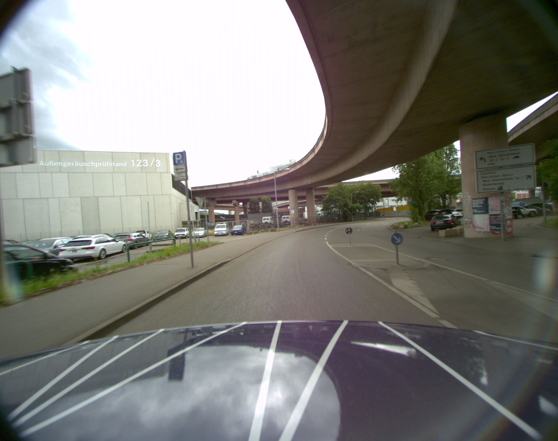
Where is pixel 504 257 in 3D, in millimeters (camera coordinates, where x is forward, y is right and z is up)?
(7667, 8780, -1352)

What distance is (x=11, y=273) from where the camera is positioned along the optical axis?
16.7ft

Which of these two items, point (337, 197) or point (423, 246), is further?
point (337, 197)

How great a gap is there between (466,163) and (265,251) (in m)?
13.2

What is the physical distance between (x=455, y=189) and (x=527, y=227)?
41131mm

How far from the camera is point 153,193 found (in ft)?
124

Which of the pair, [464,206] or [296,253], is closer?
[296,253]

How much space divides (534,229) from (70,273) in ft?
87.6

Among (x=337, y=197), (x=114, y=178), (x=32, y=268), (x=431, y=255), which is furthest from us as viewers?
(x=337, y=197)

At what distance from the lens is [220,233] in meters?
30.5

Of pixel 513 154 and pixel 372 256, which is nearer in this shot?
pixel 372 256

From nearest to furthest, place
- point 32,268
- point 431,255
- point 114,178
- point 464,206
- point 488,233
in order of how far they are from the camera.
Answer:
point 32,268
point 431,255
point 488,233
point 464,206
point 114,178

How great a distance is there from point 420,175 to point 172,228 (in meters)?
45.7

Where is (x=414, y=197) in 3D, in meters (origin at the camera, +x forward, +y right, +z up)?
(30.71, 21.00, 3.96)

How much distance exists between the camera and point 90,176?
116 feet

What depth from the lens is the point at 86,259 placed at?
11.4 metres

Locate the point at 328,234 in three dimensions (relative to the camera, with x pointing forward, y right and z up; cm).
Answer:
(2052, 507, -126)

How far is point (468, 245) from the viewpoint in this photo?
10.5 metres

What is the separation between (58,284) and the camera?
510 centimetres

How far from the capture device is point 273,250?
1097 centimetres

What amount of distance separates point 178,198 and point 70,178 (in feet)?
56.0

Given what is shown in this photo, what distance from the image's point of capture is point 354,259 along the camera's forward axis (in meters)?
8.12

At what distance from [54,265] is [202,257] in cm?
452
